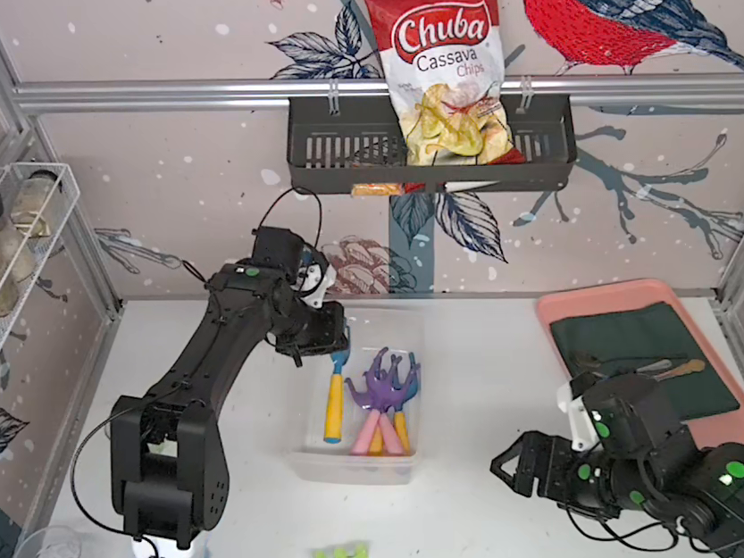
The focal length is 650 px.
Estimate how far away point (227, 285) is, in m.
0.730
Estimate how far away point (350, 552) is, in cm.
90.0
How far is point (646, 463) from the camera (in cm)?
55.2
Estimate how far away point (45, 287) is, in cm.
108.1
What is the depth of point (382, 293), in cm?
127.5
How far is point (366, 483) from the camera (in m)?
0.992
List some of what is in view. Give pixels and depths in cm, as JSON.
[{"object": "blue fork yellow handle", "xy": [403, 396], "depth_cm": 104.9}, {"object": "dark green cloth", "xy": [648, 344], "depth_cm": 115.1}]
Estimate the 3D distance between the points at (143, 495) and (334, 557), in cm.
37.3
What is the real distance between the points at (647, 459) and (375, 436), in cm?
51.1
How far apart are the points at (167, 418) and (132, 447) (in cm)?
4.0
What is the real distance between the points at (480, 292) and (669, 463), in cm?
74.6
